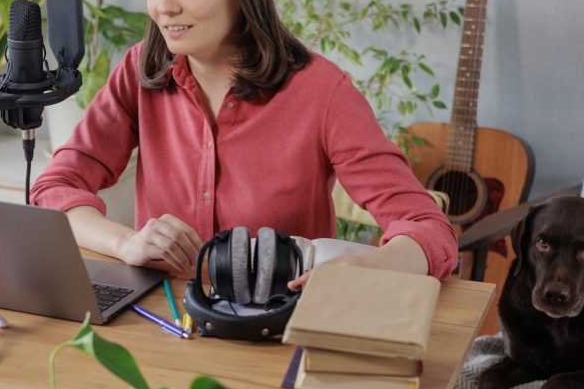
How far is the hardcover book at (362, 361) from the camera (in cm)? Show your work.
Opposite edges: (303, 360), (422, 367)
Actual span across the view: about 14.0 cm
Span in pixels = sqrt((422 - 303)^2 + (367 - 360)^2) = 119 px
Focal length: about 1090 px
Distance = focal length * actual span / span in pixels = 1090 * 14.0 / 119 = 128.2 cm
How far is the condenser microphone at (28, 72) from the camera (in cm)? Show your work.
Opposite edges: (29, 0), (22, 129)
Actual span across the view: about 18.3 cm
Span in pixels = sqrt((29 - 22)^2 + (129 - 0)^2) = 129 px
Distance = focal length * actual span / span in pixels = 1090 * 18.3 / 129 = 154.6 cm
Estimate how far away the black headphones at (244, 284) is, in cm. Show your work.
Opposite edges: (184, 290), (300, 290)
Actual span across the view: about 15.9 cm
Span in pixels = 300 - 184 = 116 px
Distance = focal length * actual span / span in pixels = 1090 * 15.9 / 116 = 149.4 cm
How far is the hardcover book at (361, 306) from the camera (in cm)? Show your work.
Opposite edges: (296, 305), (432, 322)
Actual span across the view: about 16.4 cm
Span in pixels = sqrt((432 - 296)^2 + (322 - 305)^2) = 137 px
Distance = focal length * actual span / span in pixels = 1090 * 16.4 / 137 = 130.5 cm
